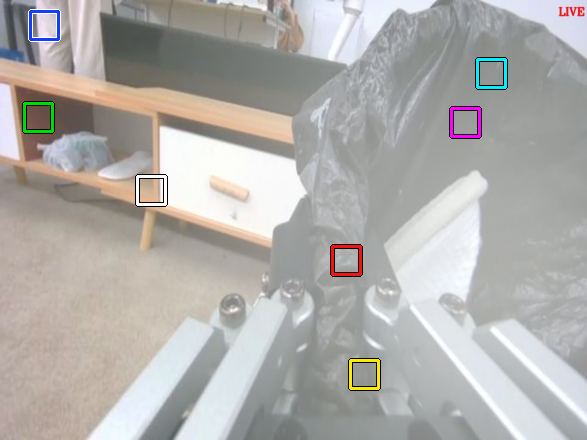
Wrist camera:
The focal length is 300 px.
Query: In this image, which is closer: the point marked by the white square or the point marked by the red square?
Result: point marked by the red square
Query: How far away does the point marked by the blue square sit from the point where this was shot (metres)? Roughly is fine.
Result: 1.50
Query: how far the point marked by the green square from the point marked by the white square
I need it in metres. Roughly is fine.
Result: 0.45
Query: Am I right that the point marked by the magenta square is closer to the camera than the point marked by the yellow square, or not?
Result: no
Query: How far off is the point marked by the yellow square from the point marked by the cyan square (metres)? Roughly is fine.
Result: 0.14
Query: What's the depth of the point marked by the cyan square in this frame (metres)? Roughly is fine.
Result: 0.16
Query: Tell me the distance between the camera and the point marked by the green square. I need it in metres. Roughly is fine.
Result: 1.00
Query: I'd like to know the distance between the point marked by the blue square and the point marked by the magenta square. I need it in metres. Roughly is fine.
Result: 2.02
